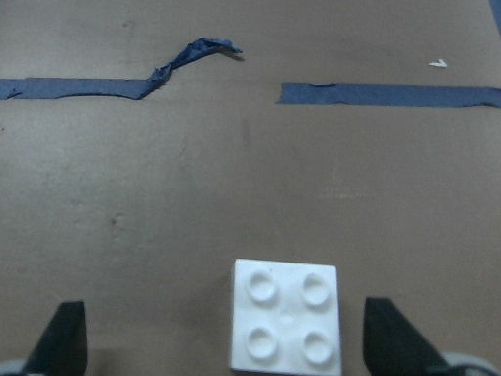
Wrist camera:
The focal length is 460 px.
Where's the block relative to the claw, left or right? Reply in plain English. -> Right, that's it.
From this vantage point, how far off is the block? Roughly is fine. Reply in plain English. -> It's roughly 14 centimetres from the lens.
